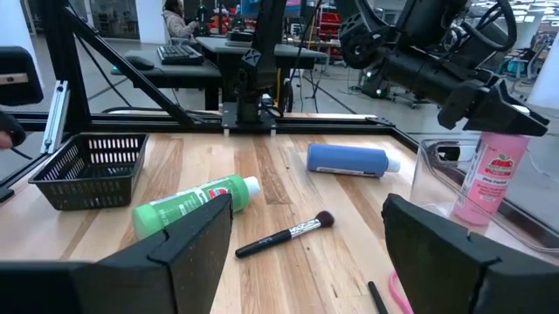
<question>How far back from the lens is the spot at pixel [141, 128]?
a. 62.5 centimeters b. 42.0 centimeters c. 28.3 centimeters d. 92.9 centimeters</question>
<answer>a. 62.5 centimeters</answer>
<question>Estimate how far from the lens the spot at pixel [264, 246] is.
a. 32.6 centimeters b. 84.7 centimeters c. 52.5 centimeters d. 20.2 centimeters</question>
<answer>a. 32.6 centimeters</answer>
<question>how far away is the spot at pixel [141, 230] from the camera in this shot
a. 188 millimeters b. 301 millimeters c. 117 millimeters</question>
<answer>b. 301 millimeters</answer>
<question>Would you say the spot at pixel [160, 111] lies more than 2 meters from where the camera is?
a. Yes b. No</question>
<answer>b. No</answer>
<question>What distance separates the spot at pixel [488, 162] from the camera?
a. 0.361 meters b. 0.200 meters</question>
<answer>a. 0.361 meters</answer>
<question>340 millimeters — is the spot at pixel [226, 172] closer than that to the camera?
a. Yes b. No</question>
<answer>b. No</answer>
